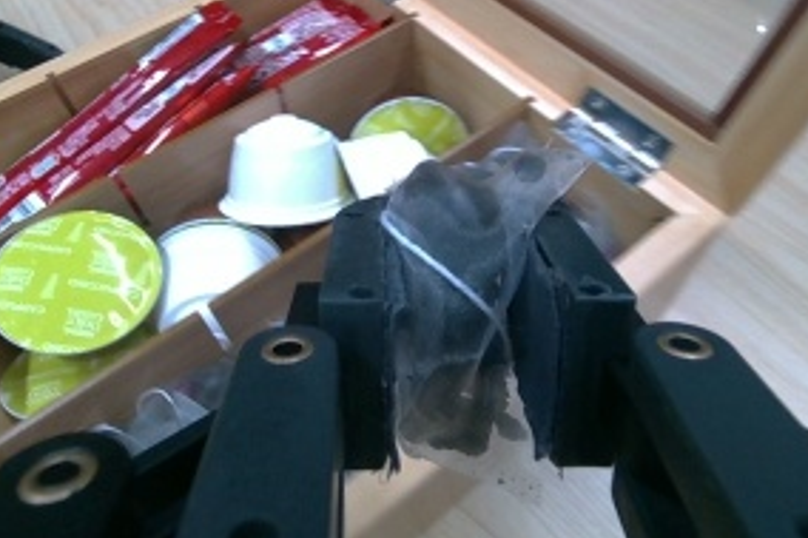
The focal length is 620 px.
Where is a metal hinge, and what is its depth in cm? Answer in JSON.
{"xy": [601, 129], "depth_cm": 22.3}
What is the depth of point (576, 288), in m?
0.075
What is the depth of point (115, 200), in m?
0.228
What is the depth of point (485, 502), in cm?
21.9
